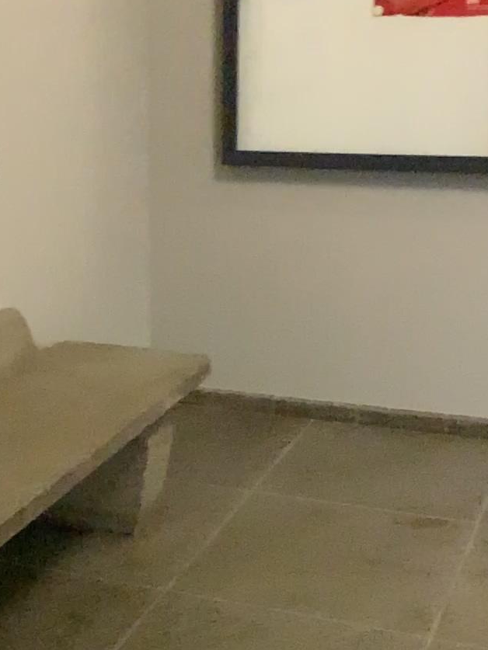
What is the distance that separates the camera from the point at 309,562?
328cm

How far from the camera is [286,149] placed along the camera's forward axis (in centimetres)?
419

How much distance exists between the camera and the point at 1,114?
340 centimetres

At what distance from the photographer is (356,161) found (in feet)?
13.5

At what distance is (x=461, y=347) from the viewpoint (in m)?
4.16

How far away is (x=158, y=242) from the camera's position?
440 centimetres

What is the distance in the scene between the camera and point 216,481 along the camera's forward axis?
3804 millimetres

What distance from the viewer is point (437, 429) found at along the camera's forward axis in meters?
4.24
